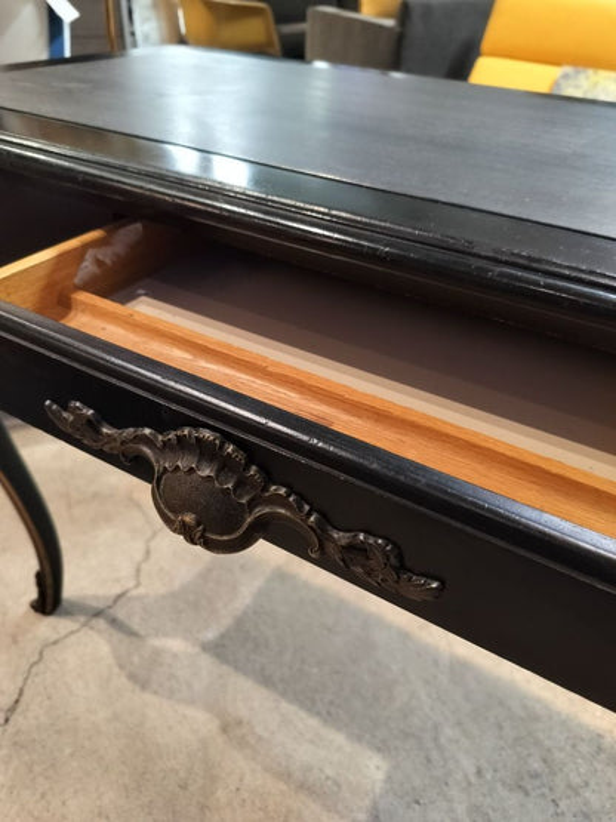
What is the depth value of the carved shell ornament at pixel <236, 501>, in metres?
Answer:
0.470 metres, roughly.
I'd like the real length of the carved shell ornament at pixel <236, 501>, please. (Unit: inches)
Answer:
I make the carved shell ornament at pixel <236, 501> about 7.5 inches.
